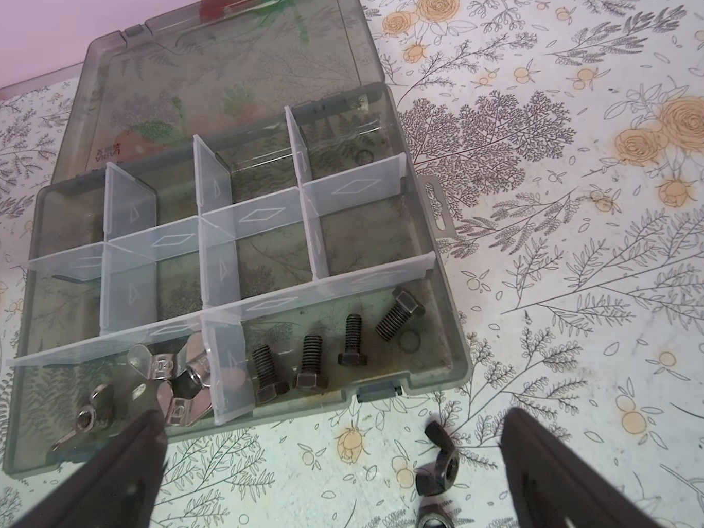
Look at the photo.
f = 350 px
Question: Looking at this image, if the gripper moves 0.08 meters forward, will the fingertips travel beyond the grey organiser box at (259, 231)? (Y/N)
Answer: N

Question: Moving right, would the gripper be retreating from the black screw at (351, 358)? (Y/N)
Answer: N

Question: If the grey organiser box at (259, 231) were slid to the black screw, which way would it move in the image, down or up?
Answer: down

Question: Would the gripper be described as being to the right of the grey organiser box at (259, 231)? (Y/N)
Answer: Y

